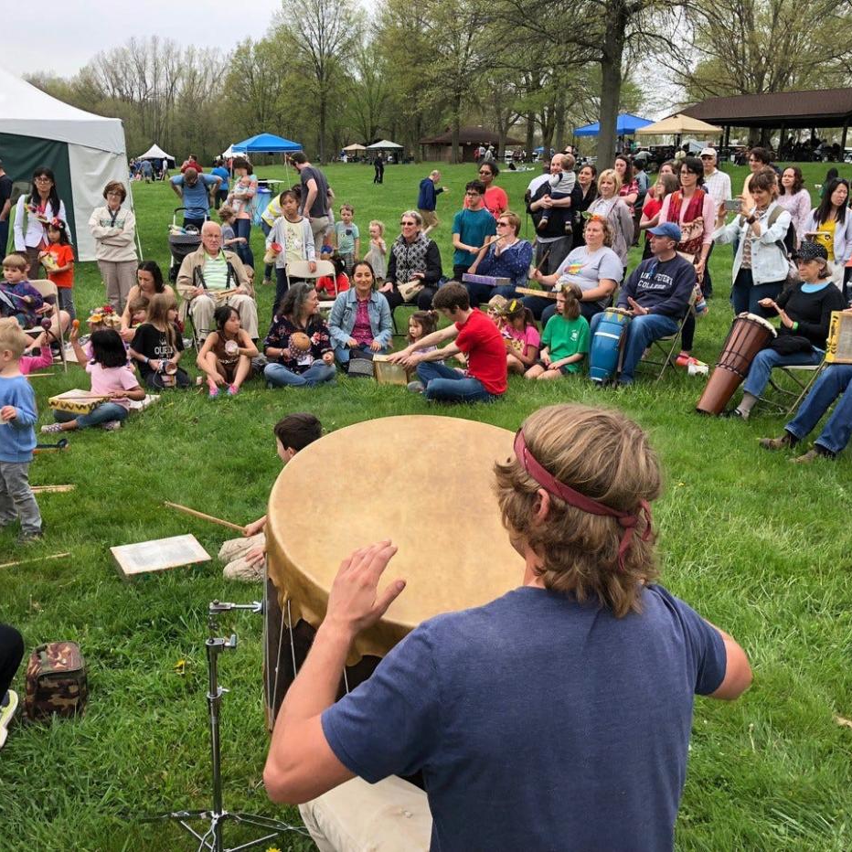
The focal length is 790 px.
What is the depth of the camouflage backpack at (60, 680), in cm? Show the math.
Opposite edges: (57, 641), (57, 717)
True span ~ 31.6 cm
Apparent span = 717 - 641 = 76 px
Distance = focal length * true span / apparent span = 790 * 31.6 / 76 = 328.5 cm
